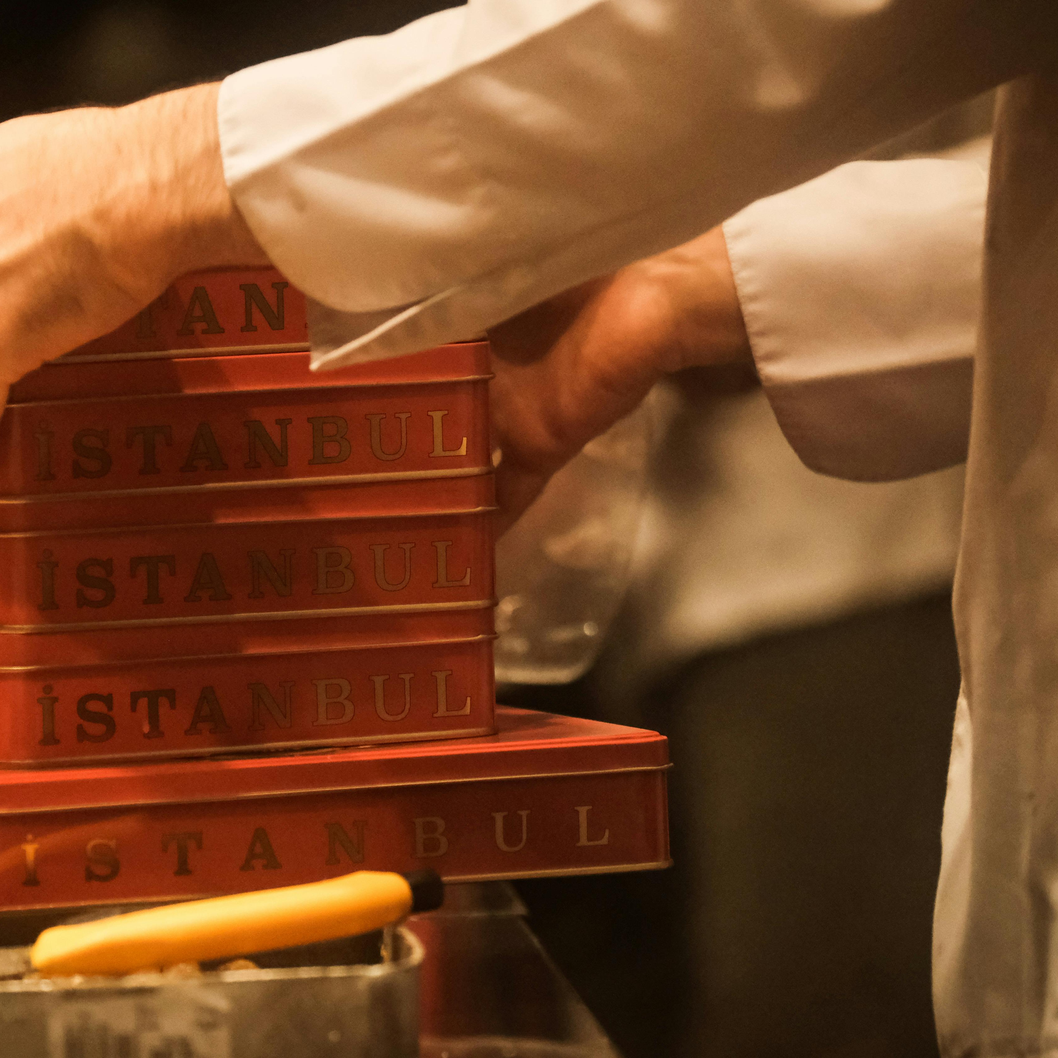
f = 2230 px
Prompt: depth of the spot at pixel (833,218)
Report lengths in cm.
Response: 86.6 centimeters

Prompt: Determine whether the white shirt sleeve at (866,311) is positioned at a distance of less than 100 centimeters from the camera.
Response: yes

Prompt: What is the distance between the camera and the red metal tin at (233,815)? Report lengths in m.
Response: 0.679 meters

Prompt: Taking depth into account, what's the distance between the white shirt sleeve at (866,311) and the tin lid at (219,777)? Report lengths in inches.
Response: 13.0 inches

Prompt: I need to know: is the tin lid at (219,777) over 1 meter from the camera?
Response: no

